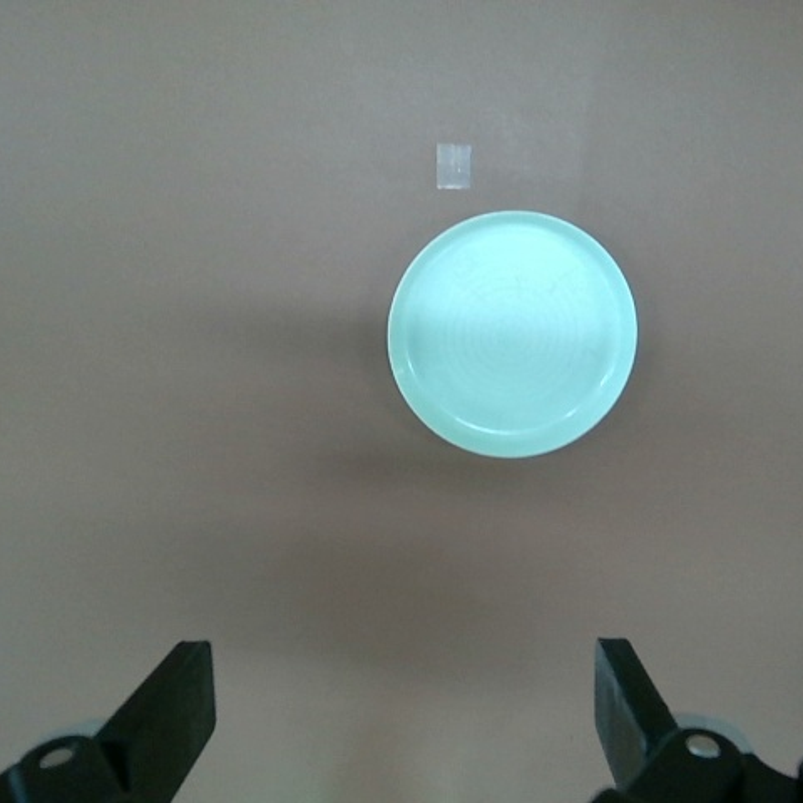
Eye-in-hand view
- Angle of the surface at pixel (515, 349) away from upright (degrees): 89°
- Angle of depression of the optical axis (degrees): 73°
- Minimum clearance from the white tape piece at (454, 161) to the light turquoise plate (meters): 0.020m
